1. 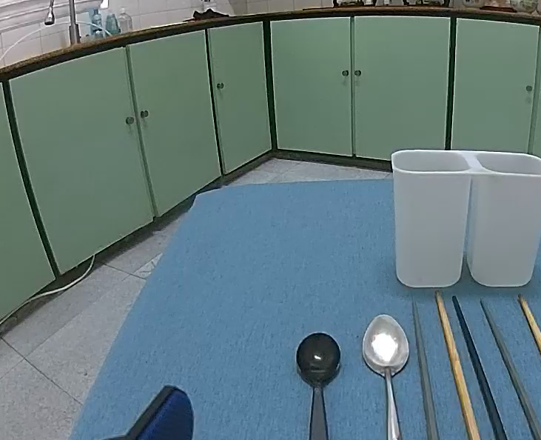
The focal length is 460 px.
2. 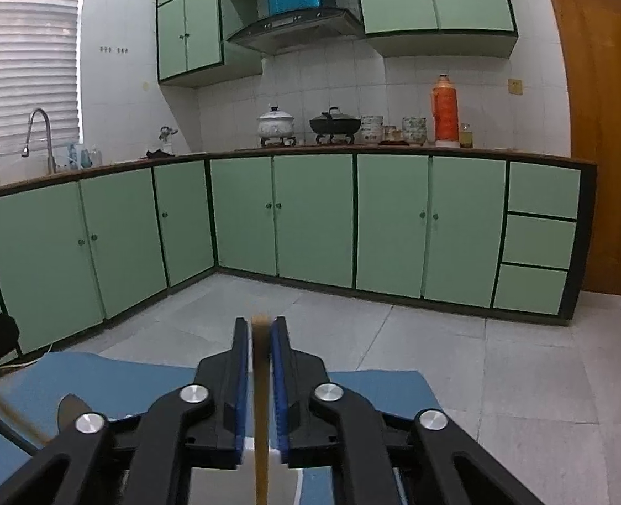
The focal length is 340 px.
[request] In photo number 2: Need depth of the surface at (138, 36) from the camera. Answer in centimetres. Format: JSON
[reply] {"answer_cm": 185.2}
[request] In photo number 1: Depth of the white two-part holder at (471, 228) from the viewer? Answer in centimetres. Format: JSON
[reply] {"answer_cm": 40.4}
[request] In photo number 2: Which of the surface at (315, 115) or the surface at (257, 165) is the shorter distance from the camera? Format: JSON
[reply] {"answer": "surface at (257, 165)"}
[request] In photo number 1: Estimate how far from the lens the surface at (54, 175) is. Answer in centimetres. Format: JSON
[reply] {"answer_cm": 141.9}
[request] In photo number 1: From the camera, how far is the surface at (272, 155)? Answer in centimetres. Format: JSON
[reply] {"answer_cm": 250.5}
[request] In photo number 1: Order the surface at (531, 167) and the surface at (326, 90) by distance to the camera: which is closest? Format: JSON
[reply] {"answer": "surface at (531, 167)"}
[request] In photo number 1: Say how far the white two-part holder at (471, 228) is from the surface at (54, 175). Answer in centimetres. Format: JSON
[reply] {"answer_cm": 138.6}
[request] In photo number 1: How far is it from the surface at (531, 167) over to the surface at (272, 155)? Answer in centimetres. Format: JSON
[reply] {"answer_cm": 214.1}
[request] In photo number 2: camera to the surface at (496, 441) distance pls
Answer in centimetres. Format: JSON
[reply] {"answer_cm": 82.0}
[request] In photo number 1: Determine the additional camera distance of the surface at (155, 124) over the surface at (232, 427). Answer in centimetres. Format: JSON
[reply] {"answer_cm": 142.9}
